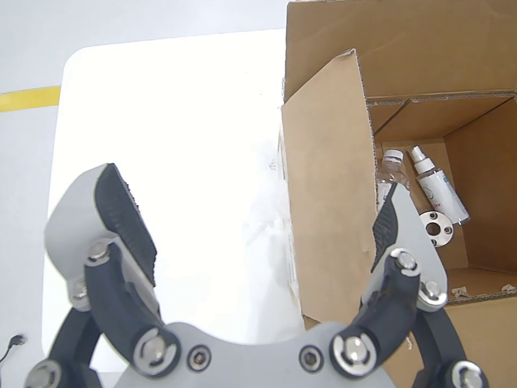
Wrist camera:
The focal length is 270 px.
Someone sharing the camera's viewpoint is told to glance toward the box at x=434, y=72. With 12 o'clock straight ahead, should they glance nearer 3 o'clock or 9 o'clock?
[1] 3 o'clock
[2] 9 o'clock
[1] 3 o'clock

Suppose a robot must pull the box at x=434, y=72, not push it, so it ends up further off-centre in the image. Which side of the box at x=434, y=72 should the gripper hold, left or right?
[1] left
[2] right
[2] right

